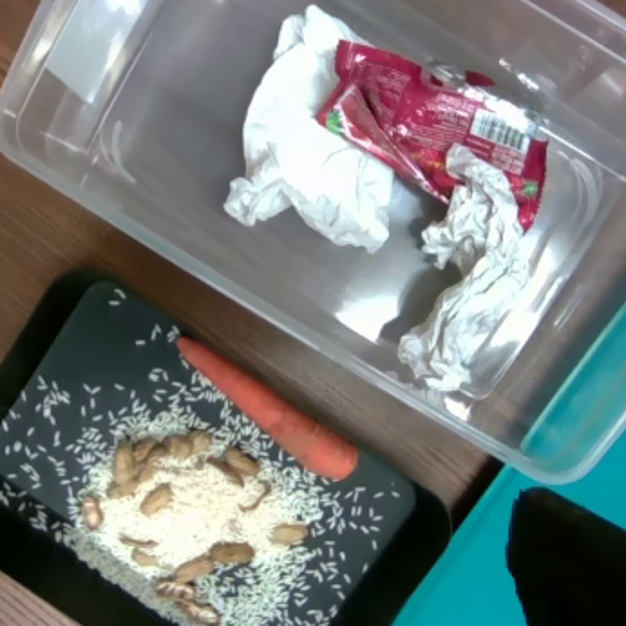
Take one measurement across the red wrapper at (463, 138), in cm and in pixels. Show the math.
Real size ≈ 12.3 cm
Edge pixels: (333, 94), (546, 166)
Size in pixels = sqrt((546 - 333)^2 + (166 - 94)^2) = 225 px
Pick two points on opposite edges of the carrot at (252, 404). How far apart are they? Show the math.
Real size ≈ 11.7 cm
Edge pixels: (188, 361), (351, 471)
Size in pixels = sqrt((351 - 188)^2 + (471 - 361)^2) = 197 px
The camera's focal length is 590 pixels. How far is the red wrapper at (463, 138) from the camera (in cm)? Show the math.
Distance = focal length * real size / size in pixels = 590 * 12.3 / 225 = 32.3 cm
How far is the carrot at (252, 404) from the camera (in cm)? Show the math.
Distance = focal length * real size / size in pixels = 590 * 11.7 / 197 = 35.0 cm
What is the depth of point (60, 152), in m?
0.33
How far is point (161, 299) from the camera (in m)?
0.37
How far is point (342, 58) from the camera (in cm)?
30.7
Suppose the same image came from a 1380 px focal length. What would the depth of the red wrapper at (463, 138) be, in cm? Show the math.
Distance = focal length * real size / size in pixels = 1380 * 12.3 / 225 = 75.4 cm
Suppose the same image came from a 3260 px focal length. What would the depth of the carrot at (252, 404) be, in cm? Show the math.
Distance = focal length * real size / size in pixels = 3260 * 11.7 / 197 = 193.6 cm
